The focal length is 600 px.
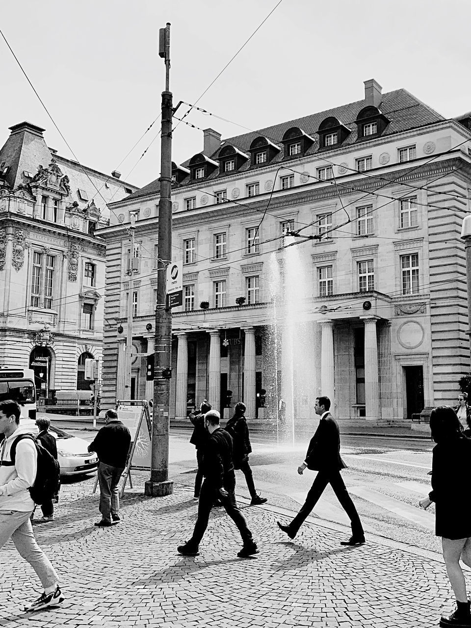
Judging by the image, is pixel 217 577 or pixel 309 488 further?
pixel 309 488

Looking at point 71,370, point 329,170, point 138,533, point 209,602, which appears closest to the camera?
point 209,602

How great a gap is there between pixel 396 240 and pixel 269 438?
17294 millimetres

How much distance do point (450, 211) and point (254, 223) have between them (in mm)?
14926

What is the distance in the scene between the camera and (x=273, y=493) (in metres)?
12.8

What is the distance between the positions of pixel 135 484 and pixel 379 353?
26.1 meters

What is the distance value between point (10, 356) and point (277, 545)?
62.1m

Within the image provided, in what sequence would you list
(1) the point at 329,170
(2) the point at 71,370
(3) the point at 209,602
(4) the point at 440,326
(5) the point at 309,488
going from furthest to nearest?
(2) the point at 71,370 > (1) the point at 329,170 > (4) the point at 440,326 > (5) the point at 309,488 > (3) the point at 209,602

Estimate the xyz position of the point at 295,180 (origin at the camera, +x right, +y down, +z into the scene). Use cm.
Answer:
(436, -974, 4366)

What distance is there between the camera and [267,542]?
27.7ft

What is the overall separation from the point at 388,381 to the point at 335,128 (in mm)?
18596

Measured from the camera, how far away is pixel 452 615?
5320mm

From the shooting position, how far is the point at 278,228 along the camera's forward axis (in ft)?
146

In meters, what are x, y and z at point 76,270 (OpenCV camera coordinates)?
(-19.65, -5.44, 73.94)

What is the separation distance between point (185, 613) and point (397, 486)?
8563 mm

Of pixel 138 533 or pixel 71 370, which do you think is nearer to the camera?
pixel 138 533

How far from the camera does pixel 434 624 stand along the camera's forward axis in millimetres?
5340

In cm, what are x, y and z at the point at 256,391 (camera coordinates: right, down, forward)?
(154, 569, 4397)

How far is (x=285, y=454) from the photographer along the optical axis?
20078mm

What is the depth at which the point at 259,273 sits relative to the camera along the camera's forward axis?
44.4 meters

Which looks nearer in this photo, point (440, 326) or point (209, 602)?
point (209, 602)

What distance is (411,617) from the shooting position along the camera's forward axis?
5.50m

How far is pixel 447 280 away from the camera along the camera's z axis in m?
35.6
